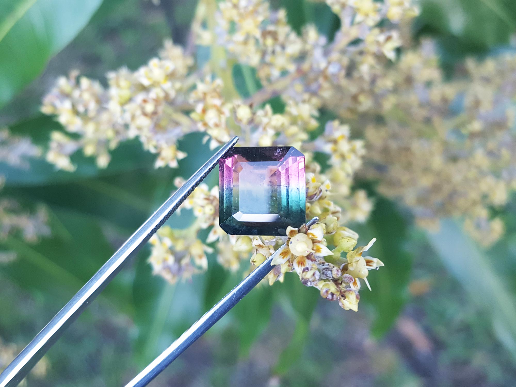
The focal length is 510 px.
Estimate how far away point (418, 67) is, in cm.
12.8
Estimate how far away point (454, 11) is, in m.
0.125
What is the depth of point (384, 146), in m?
0.130
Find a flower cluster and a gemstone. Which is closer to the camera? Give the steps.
Flower cluster: pixel (177, 254), depth ≈ 8.8 cm
Gemstone: pixel (262, 190), depth ≈ 6.3 cm
Compare the depths: 6.3 < 8.8
Answer: gemstone
